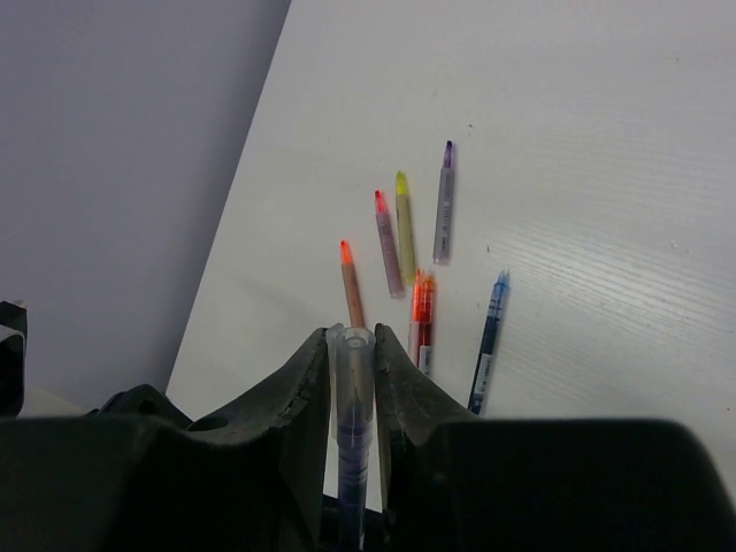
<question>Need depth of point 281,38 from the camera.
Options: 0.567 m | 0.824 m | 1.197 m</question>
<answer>0.567 m</answer>
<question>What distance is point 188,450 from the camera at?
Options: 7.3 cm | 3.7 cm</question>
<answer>3.7 cm</answer>
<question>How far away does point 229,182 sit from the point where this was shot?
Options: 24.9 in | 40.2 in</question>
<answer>24.9 in</answer>
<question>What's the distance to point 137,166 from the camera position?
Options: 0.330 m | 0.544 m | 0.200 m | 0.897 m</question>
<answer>0.544 m</answer>
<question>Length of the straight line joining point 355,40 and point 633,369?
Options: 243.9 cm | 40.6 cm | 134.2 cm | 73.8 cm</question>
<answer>40.6 cm</answer>
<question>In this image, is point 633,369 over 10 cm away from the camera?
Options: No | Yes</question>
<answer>Yes</answer>
